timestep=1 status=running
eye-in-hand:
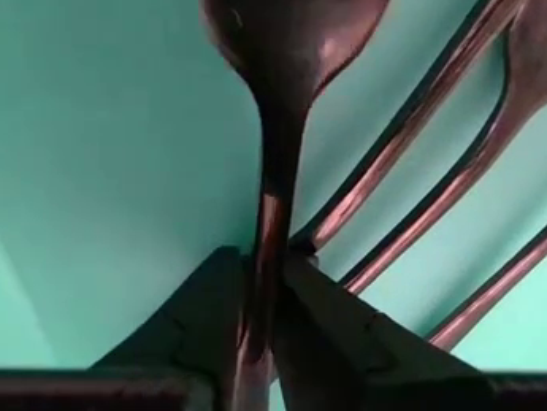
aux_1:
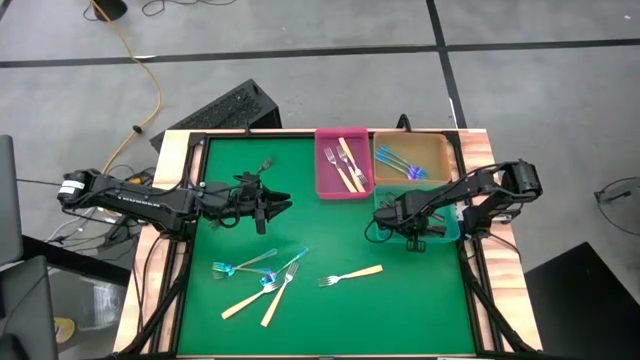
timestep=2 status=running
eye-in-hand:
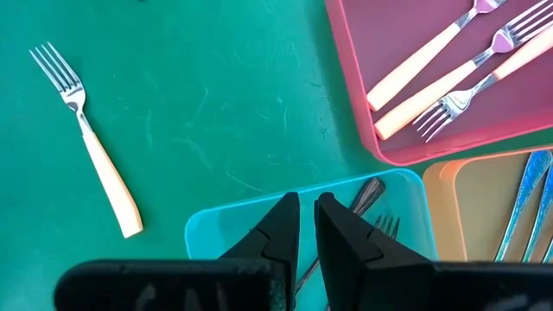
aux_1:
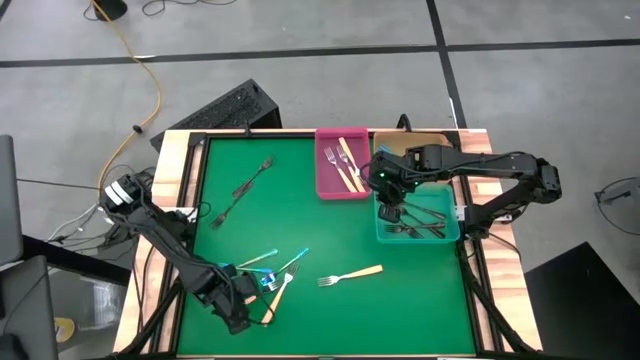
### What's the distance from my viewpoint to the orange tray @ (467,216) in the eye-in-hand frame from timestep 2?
Around 10.6 inches.

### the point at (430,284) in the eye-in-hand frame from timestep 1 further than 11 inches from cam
No.

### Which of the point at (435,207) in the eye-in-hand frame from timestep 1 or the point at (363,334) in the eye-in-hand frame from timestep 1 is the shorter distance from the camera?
The point at (363,334) in the eye-in-hand frame from timestep 1.

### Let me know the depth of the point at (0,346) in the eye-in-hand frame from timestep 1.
Around 4.2 inches.

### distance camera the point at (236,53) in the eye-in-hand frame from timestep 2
Around 10.9 inches.

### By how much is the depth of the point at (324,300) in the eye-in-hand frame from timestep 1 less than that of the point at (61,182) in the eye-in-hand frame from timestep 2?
7.9 inches.

